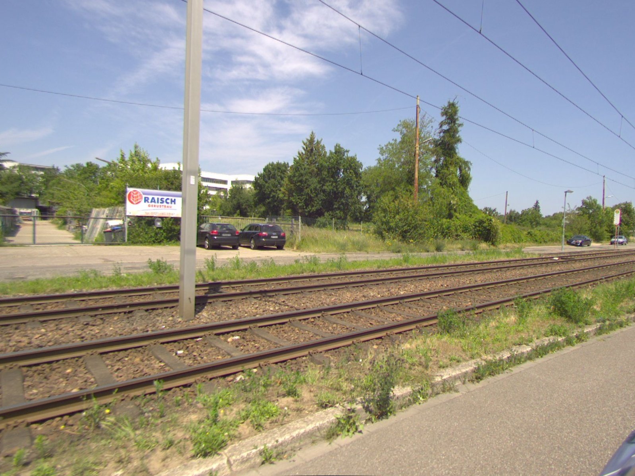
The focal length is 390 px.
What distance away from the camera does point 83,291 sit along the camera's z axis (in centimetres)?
837

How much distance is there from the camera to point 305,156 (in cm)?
7032

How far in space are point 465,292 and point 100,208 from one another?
1360 inches

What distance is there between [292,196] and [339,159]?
13.2 meters

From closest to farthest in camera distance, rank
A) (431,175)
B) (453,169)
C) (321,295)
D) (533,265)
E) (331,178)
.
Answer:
(321,295), (533,265), (431,175), (453,169), (331,178)

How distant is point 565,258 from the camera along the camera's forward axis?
23.1m

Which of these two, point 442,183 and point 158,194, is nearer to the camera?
point 158,194

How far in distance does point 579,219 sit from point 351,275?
2142 inches

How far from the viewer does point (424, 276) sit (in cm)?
1219

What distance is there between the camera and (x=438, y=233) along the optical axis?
102ft

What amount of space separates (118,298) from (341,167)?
194ft

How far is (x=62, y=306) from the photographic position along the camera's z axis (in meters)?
7.28

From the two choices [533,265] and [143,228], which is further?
[143,228]

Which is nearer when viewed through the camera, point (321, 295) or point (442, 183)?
point (321, 295)

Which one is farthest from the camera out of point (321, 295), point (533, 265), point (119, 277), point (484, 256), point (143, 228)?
point (143, 228)

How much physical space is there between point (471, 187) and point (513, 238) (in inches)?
441

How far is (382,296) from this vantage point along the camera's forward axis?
29.1 feet

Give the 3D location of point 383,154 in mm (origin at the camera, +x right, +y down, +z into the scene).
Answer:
(8932, -10773, 52634)

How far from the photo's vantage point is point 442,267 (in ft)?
50.9

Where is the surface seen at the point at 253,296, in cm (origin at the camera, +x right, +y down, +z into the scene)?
(-132, 116, 820)

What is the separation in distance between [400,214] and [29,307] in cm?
2389

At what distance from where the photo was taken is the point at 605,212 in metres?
61.1

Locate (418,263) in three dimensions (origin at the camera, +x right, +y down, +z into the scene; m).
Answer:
(4.13, 0.98, 16.00)
